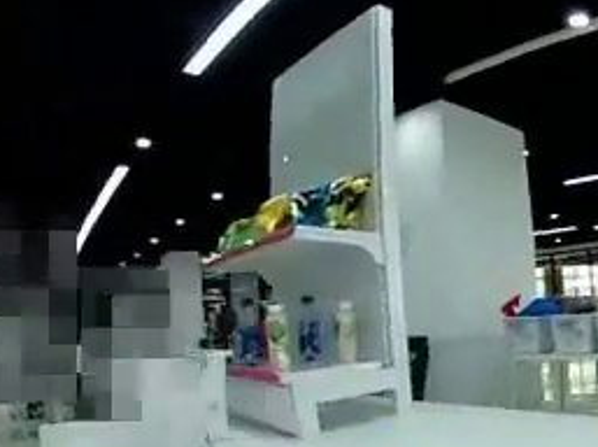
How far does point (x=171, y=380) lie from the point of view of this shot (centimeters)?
115.0
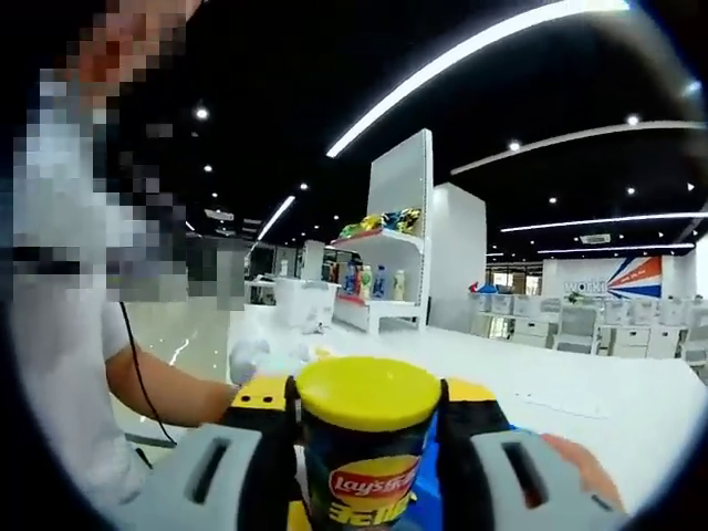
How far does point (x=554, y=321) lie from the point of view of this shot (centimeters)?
173.2
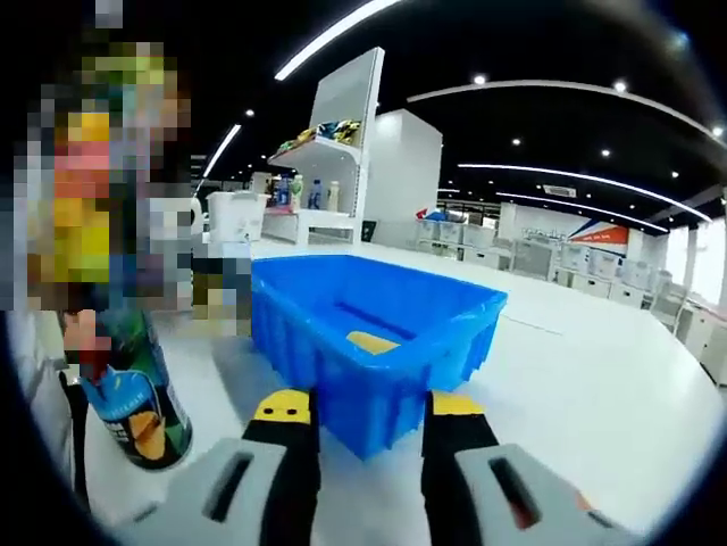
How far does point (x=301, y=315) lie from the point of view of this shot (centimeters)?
11.1
